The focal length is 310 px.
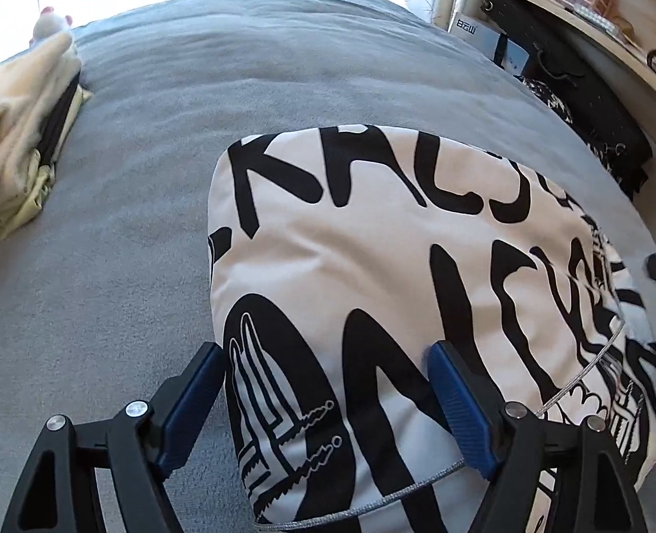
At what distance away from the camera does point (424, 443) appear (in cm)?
8.8

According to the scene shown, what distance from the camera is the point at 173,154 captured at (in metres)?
0.209

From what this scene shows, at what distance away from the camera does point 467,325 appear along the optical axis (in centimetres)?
11.7

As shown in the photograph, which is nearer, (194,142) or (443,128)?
(194,142)

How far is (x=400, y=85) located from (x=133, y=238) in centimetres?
35.3

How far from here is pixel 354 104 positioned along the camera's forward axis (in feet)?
0.958

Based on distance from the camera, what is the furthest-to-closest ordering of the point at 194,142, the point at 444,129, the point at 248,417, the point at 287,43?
the point at 287,43 > the point at 444,129 > the point at 194,142 > the point at 248,417

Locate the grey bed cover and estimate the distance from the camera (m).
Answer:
(132,236), 0.165 m

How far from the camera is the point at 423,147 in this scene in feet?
0.521

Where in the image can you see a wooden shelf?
[644, 12]

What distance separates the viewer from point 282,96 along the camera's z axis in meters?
0.276

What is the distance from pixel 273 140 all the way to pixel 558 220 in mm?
191

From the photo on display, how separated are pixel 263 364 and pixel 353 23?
63.7 centimetres

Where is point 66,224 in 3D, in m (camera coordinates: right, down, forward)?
(-0.182, -0.029, 0.158)

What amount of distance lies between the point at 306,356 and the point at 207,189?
146 millimetres

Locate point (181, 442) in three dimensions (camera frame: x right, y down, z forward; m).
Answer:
(-0.040, 0.049, 0.069)

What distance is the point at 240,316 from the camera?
0.112 m

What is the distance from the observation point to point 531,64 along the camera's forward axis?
0.690 m

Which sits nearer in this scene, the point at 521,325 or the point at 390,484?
the point at 390,484
